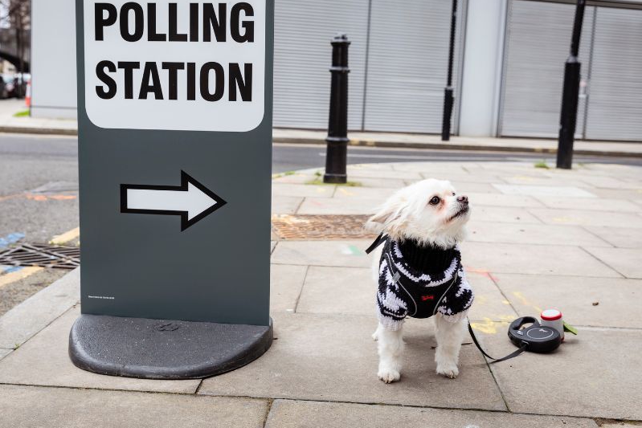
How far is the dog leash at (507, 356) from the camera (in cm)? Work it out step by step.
Endpoints: (467, 326), (526, 349)
True size ≈ 31.5 cm
Apparent size = sqrt((526 - 467)^2 + (349 - 326)^2) = 63 px
Focal length ≈ 670 px
Depth = focal length * true size / apparent size = 670 * 31.5 / 63 = 335.0 cm
